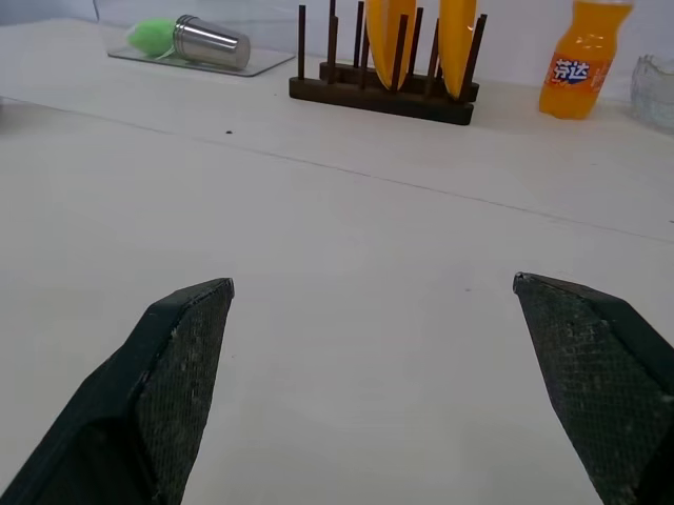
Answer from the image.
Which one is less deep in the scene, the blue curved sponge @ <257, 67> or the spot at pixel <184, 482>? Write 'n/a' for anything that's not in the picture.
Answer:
n/a
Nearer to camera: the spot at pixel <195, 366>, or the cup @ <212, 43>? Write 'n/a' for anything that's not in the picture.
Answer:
The spot at pixel <195, 366>.
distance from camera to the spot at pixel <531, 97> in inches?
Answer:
20 in.
